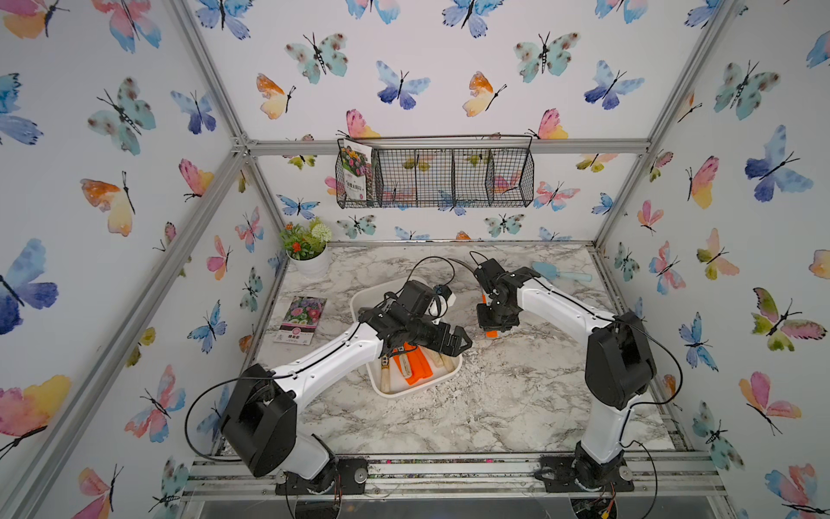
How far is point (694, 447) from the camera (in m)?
0.833
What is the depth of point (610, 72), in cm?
82.7
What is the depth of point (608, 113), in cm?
89.7
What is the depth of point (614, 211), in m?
1.135
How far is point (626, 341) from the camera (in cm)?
53.8
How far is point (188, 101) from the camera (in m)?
0.769
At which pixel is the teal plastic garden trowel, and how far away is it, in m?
(550, 271), 1.149 m
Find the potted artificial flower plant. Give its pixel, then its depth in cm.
(306, 249), 102.2 cm
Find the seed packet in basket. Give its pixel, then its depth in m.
(357, 158), 0.887 m
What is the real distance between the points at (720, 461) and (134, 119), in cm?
145.8
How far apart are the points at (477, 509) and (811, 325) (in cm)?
71.5
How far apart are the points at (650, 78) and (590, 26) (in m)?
0.226
